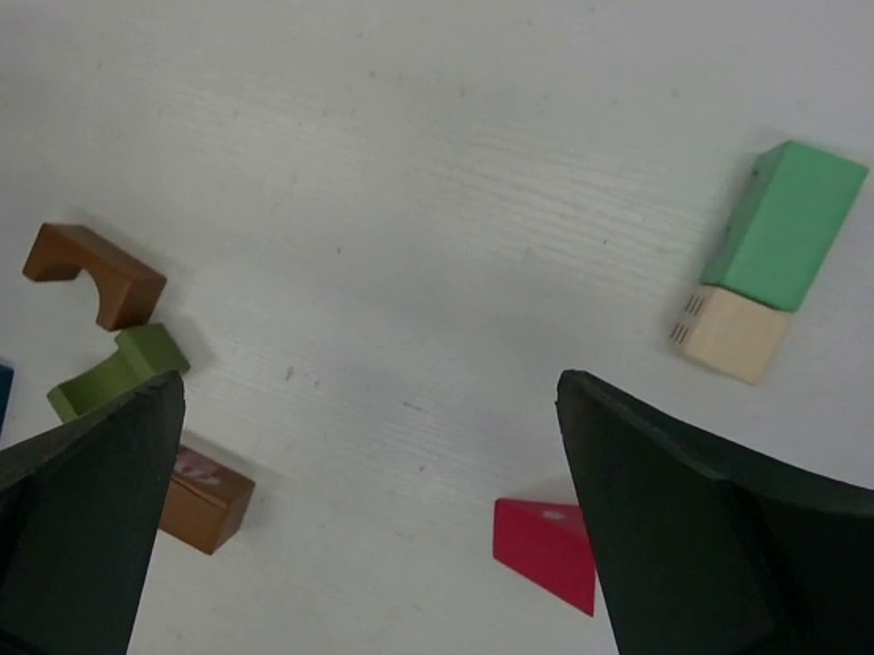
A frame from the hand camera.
**Question:** How long is the green block @ (x=787, y=220) please? Give it in centimeters. No need to be exact.
**Answer:** 6 cm

